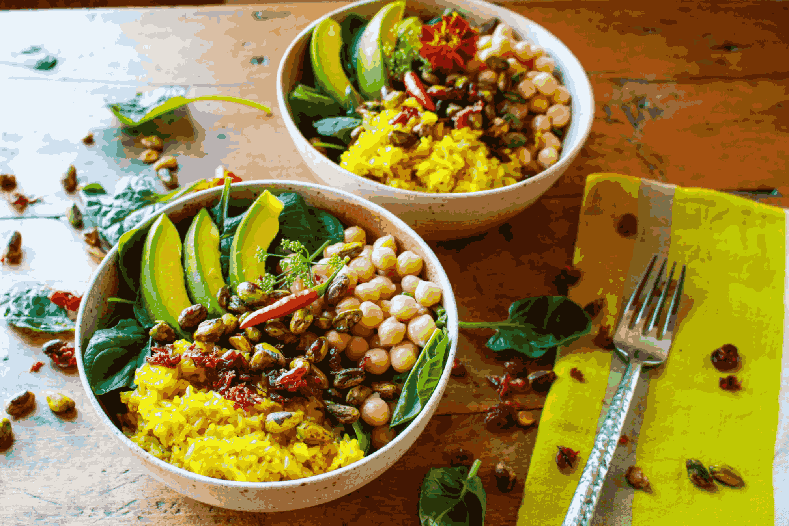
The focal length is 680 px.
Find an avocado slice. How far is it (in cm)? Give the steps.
Location: (163, 275)
Endpoints: (158, 216), (179, 336)
Size in pixels = √((179 − 158)² + (336 − 216)²) = 122 px
True size ≈ 5.7 cm
Distance = focal length × true size / size in pixels = 680 × 5.7 / 122 = 31.8 cm
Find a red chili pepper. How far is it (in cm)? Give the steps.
Location: (287, 304)
Endpoints: (240, 327), (339, 271)
Size in pixels = √((339 − 240)² + (327 − 271)²) = 114 px
True size ≈ 5.2 cm
Distance = focal length × true size / size in pixels = 680 × 5.2 / 114 = 31.0 cm
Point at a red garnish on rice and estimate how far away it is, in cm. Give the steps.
Location: (448, 41)
Endpoints: (423, 56), (474, 28)
Size in pixels = √((474 − 423)² + (56 − 28)²) = 58 px
True size ≈ 3.4 cm
Distance = focal length × true size / size in pixels = 680 × 3.4 / 58 = 39.9 cm
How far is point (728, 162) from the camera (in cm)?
44.5
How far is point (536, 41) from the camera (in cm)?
42.9
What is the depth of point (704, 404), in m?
0.35
